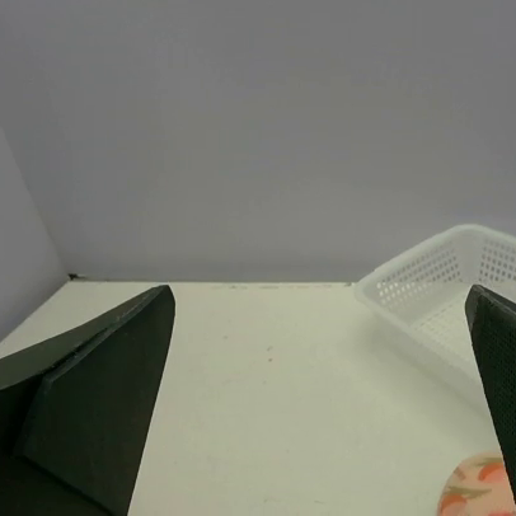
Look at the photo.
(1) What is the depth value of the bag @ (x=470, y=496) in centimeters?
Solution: 48.6
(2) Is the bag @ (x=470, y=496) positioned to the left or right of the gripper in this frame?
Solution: right
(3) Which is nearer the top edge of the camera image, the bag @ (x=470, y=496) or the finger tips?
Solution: the finger tips
